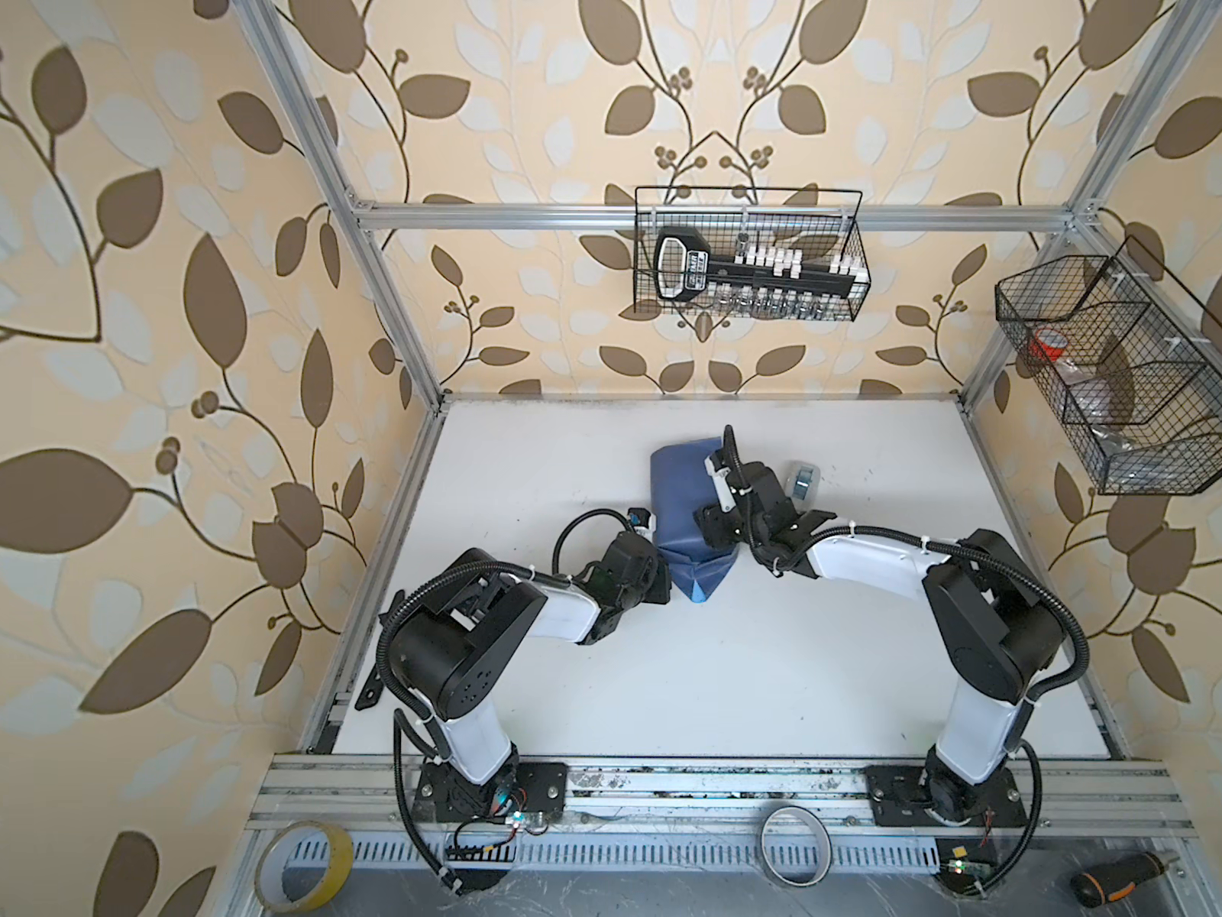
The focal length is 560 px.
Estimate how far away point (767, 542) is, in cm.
71.8
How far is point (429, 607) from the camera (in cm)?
50.2
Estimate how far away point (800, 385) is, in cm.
124.4
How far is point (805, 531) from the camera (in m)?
0.69
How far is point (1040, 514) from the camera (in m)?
1.05
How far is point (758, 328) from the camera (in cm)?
112.8
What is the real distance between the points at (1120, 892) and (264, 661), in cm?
111.9
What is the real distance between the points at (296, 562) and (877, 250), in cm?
106.9
